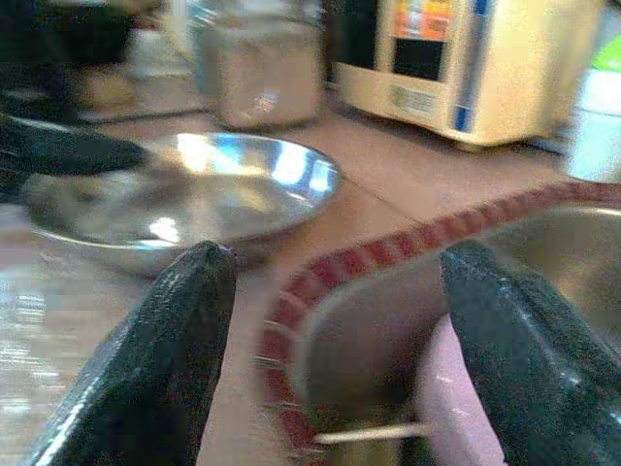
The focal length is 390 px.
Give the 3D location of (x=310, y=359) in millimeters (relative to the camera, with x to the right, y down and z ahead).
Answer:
(2, 63, 184)

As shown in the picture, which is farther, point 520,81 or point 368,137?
point 368,137

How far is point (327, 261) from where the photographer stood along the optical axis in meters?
0.219

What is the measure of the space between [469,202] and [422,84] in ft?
0.437

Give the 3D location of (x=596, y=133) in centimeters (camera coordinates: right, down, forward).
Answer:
(22.1, -7.2, 29.3)

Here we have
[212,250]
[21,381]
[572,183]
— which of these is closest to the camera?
[212,250]

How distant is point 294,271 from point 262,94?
9.84 inches

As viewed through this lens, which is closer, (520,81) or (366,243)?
(366,243)

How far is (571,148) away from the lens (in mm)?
315

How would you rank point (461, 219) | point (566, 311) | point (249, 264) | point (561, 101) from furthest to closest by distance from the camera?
point (561, 101) → point (461, 219) → point (249, 264) → point (566, 311)

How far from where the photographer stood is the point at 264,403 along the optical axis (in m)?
0.140

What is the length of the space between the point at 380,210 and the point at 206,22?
11.27 inches

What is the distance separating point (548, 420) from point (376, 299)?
0.562ft

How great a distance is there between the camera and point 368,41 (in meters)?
0.404

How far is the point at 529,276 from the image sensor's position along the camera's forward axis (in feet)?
0.245

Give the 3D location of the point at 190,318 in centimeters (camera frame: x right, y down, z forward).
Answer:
(-2.1, 1.6, 6.8)

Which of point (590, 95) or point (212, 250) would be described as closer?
point (212, 250)

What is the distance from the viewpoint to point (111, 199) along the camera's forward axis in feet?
0.829

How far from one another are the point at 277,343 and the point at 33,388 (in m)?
0.094

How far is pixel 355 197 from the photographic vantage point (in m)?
0.288

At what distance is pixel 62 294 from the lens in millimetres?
194

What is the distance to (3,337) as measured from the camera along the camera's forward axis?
17.0 cm

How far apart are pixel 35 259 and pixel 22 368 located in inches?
3.39
